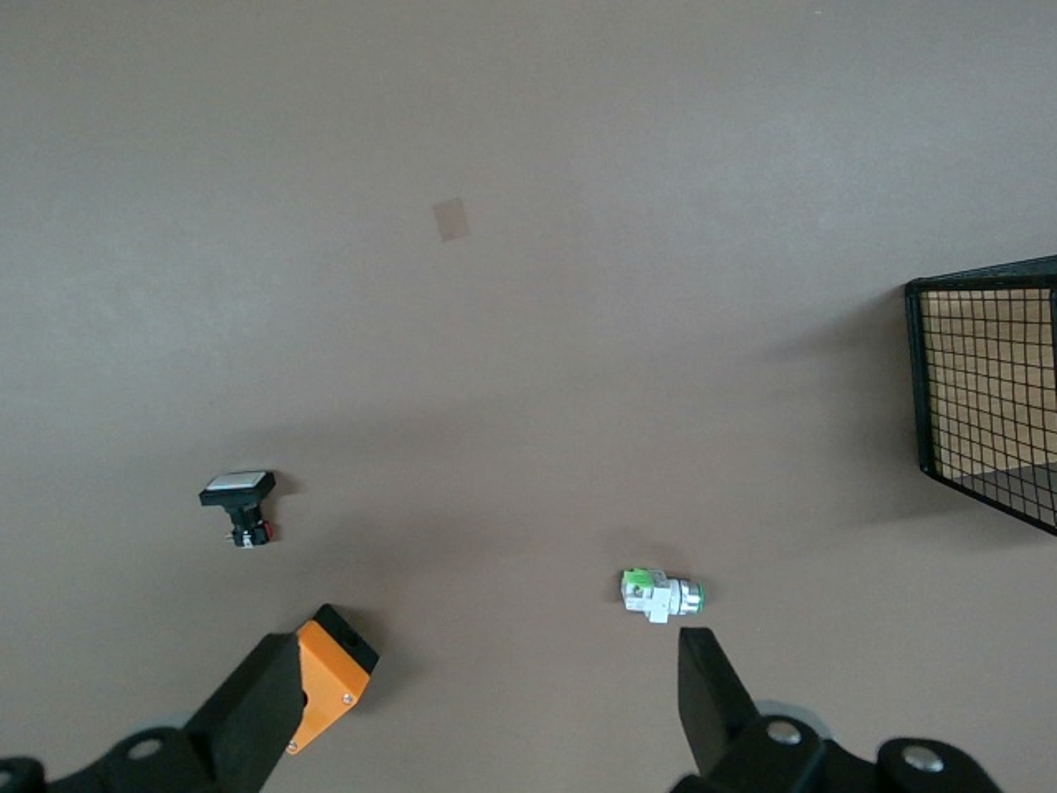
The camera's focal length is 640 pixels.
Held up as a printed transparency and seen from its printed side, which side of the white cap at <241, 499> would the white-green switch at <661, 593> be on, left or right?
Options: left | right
right
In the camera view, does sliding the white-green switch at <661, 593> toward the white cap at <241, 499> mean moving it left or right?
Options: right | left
left
